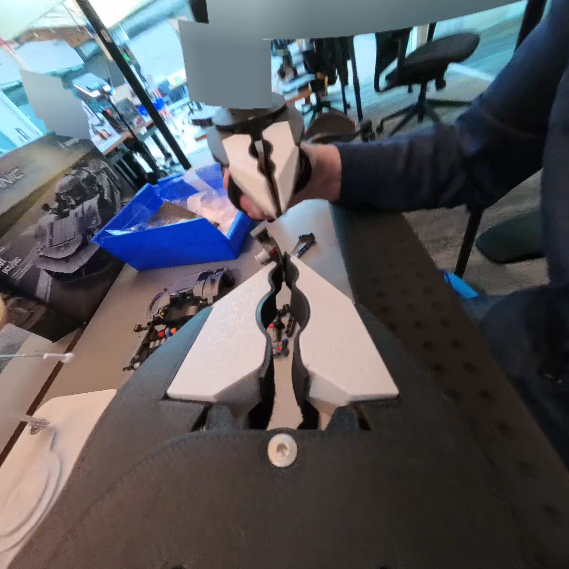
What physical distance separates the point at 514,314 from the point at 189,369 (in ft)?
1.43

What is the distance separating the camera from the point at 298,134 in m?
0.20

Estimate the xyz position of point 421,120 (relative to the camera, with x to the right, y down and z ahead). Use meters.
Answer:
(1.108, -1.321, 1.926)

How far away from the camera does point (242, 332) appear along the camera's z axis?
8.2 centimetres

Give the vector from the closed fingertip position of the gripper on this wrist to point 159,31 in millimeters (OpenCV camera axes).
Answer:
(-2073, -4192, 3820)

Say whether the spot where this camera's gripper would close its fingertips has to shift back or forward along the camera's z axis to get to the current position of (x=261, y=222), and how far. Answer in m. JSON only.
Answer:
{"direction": "forward", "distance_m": 0.336}

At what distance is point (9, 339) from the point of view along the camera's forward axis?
85.23 inches

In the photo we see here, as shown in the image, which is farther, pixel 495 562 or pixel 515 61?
pixel 515 61

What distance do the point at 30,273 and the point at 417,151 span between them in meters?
0.64

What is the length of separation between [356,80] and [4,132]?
626.8 cm

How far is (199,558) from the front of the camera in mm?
37

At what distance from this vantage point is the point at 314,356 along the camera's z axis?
7.4cm

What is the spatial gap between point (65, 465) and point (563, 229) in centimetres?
57.2

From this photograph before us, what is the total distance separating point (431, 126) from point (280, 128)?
0.26 meters

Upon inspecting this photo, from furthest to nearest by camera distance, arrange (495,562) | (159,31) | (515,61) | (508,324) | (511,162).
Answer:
(159,31) → (508,324) → (511,162) → (515,61) → (495,562)

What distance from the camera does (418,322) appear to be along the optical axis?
0.766ft

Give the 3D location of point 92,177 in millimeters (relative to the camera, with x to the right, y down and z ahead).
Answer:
(-442, -245, 549)

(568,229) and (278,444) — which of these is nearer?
(278,444)

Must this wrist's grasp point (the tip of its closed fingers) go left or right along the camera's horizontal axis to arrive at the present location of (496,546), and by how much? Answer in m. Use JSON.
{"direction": "right", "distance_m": 0.034}

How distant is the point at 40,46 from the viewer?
4.16 meters

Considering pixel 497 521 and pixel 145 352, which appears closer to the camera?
pixel 497 521

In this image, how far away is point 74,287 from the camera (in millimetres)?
466

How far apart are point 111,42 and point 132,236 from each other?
128.7cm

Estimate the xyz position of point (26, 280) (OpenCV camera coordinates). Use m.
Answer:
(-0.431, -0.007, 0.398)

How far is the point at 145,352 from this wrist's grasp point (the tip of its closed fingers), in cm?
22.3

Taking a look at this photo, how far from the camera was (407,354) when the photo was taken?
0.07 metres

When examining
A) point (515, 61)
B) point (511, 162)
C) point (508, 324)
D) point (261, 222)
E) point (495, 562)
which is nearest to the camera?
point (495, 562)
